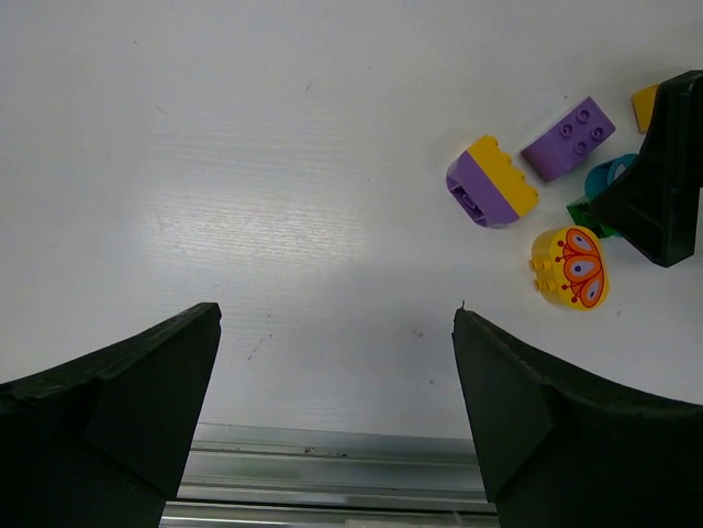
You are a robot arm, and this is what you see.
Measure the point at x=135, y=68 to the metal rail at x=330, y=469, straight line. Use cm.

35 cm.

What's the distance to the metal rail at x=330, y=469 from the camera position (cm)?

35 cm.

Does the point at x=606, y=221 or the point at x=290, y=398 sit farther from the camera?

The point at x=290, y=398.

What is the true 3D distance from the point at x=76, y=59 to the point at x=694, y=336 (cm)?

54 cm.

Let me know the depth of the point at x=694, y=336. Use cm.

35 cm.

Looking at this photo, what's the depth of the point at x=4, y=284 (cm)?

34 cm.

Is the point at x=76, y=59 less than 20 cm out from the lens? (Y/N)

N.

